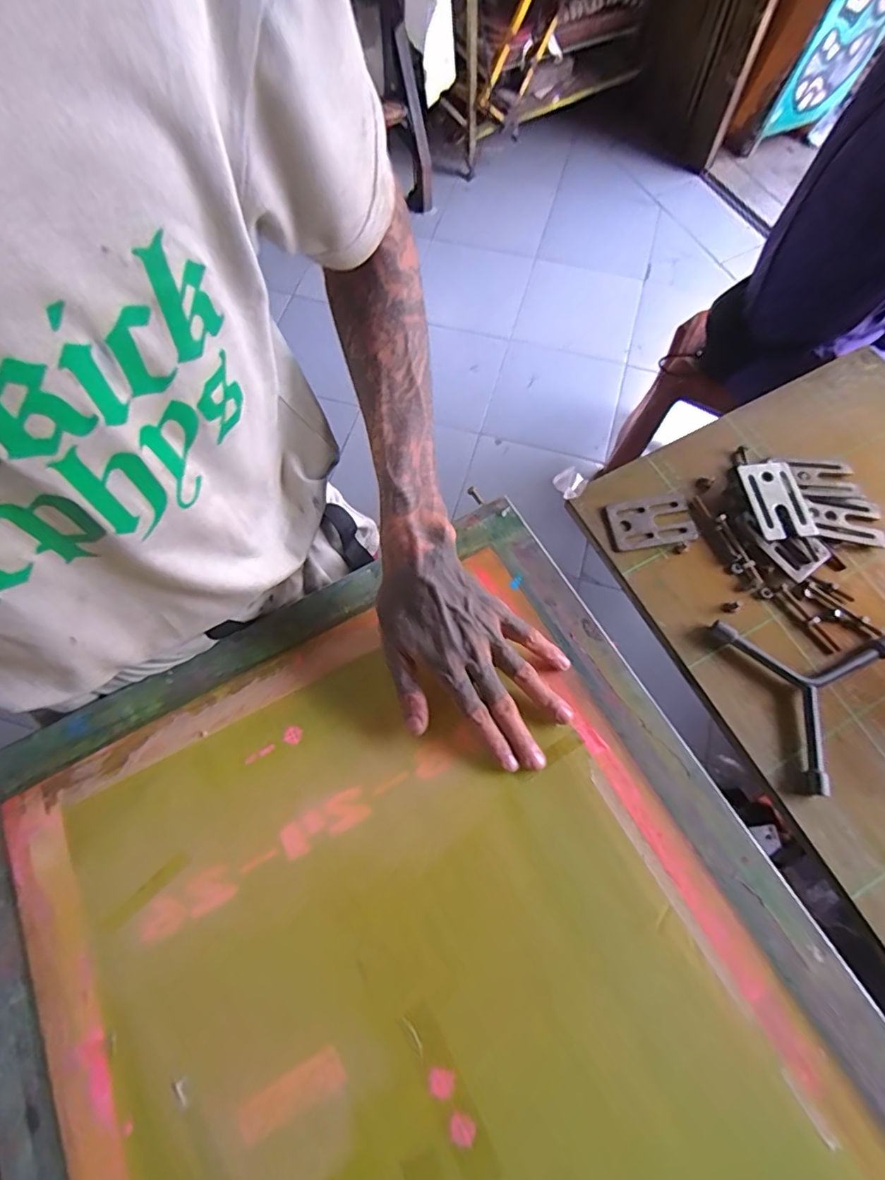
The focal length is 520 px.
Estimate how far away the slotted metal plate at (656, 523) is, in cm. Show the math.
Endpoints: (607, 532), (691, 517)
Actual size ≈ 8.5 cm
Size in the image = √((691 − 607)² + (532 − 517)²) = 85 px
Depth = focal length × actual size / size in the image = 520 × 8.5 / 85 = 52.0 cm
